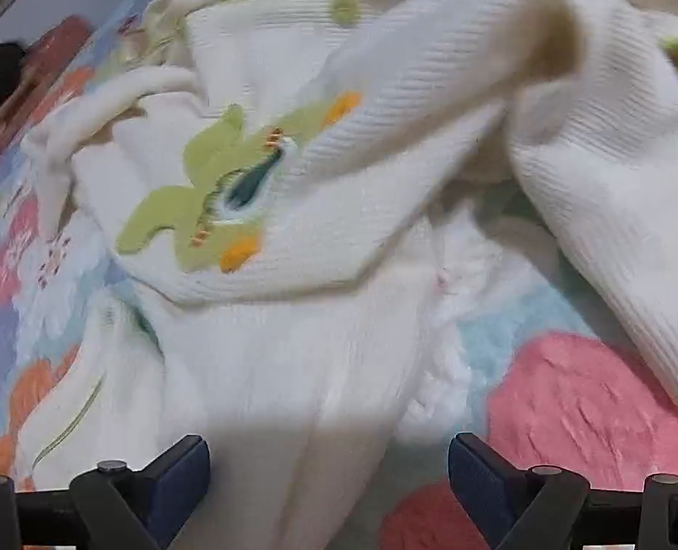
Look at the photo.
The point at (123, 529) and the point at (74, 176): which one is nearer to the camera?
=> That would be the point at (123, 529).
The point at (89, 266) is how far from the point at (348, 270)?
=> I'd say 264 mm.
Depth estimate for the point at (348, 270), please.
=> Close to 182 mm.
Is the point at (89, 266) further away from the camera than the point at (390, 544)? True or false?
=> true
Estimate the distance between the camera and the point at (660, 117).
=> The depth is 146 mm.
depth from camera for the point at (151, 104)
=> Its depth is about 354 mm.
